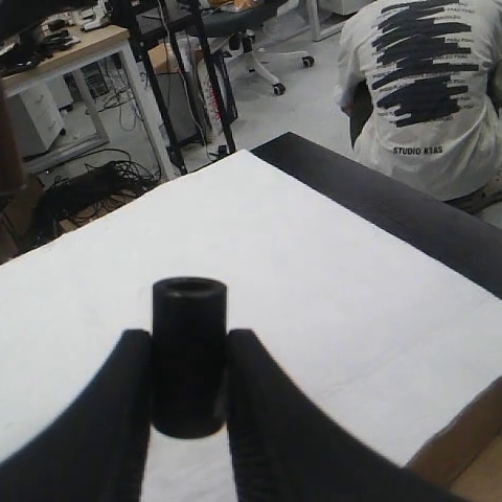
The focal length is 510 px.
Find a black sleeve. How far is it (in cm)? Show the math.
Location: (189, 350)
Opposite edges: (188, 277), (188, 438)
Apparent span = 438 - 277 = 161 px
True span ≈ 3.5 cm
Distance from the camera = focal length * true span / apparent span = 510 * 3.5 / 161 = 11.1 cm
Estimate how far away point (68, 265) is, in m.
0.628
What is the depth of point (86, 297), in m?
0.565
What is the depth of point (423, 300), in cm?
43.1
